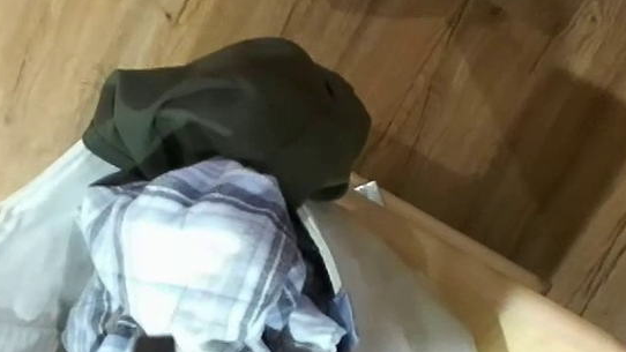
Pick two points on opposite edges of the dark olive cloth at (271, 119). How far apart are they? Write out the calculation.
Actual size ≈ 15.5 cm
Opposite edges: (102, 89), (367, 136)
Size in the image = √((367 − 102)² + (136 − 89)²) = 269 px
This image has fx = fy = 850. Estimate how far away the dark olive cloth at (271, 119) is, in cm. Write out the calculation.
Distance from the camera = focal length × actual size / size in the image = 850 × 15.5 / 269 = 49.0 cm
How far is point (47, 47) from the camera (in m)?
1.203
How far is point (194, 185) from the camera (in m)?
0.413
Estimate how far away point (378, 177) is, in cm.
118.5
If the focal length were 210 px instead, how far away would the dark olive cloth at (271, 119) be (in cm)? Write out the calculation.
Distance from the camera = focal length × actual size / size in the image = 210 × 15.5 / 269 = 12.1 cm
